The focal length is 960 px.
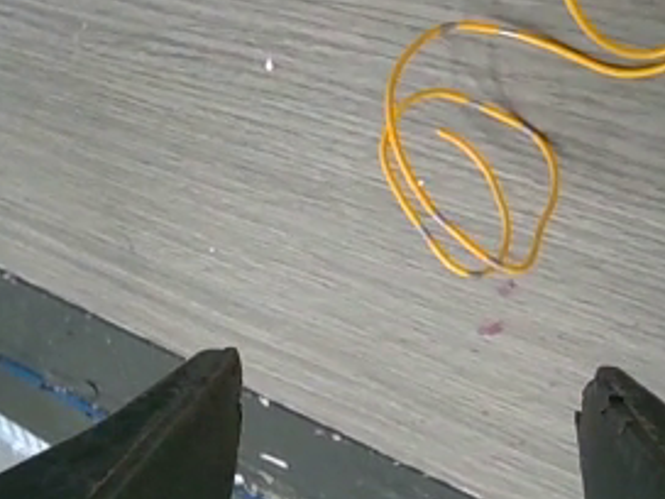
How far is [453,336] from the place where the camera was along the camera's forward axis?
0.836 ft

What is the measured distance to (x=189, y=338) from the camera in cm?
34.1

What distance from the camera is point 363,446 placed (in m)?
0.310

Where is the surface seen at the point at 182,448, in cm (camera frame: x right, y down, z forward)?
(-1.7, 2.3, 11.3)

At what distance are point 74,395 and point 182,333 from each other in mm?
108

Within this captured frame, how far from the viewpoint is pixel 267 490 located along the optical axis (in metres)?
0.364

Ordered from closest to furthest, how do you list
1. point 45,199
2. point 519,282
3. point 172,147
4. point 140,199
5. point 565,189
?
point 565,189
point 519,282
point 172,147
point 140,199
point 45,199

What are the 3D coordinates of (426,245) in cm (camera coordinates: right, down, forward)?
(2.4, -0.1, 24.4)

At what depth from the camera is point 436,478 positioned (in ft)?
0.963

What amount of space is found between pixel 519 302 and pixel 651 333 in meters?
0.034

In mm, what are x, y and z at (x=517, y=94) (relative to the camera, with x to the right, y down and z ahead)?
(40, -33, 203)

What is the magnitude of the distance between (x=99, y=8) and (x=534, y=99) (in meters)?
0.137

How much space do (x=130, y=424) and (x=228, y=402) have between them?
2.7cm

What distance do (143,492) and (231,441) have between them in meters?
0.044

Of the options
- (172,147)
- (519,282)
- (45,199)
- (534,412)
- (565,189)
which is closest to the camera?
(565,189)

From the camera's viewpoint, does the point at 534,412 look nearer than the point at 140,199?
Yes

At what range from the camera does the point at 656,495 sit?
96mm

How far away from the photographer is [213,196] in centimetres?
28.9

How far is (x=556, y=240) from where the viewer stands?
216 mm

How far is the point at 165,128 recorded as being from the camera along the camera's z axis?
0.286 m

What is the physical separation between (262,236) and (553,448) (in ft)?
0.337

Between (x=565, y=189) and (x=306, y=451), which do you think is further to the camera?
(x=306, y=451)

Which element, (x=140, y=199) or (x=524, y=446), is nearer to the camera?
(x=524, y=446)
